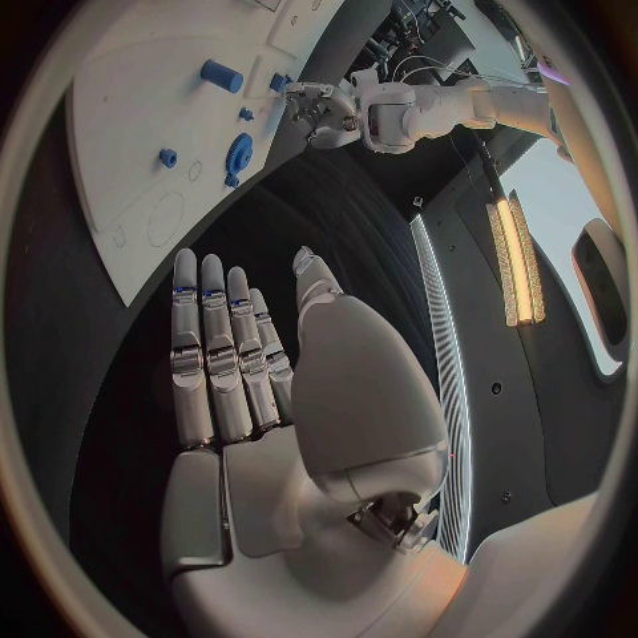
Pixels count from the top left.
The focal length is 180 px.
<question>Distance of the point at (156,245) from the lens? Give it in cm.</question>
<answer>20.0</answer>
